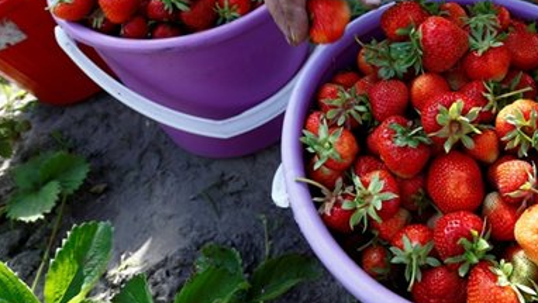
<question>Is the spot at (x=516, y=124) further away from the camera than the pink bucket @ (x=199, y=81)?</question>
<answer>no</answer>
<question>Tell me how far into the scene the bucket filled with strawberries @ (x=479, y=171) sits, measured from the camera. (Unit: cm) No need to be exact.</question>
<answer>47 cm</answer>
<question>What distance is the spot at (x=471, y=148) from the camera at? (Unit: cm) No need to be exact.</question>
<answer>47 cm</answer>
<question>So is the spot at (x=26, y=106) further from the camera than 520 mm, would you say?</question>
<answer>yes</answer>
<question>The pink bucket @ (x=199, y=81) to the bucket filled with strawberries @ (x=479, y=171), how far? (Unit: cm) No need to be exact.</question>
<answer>29 cm</answer>
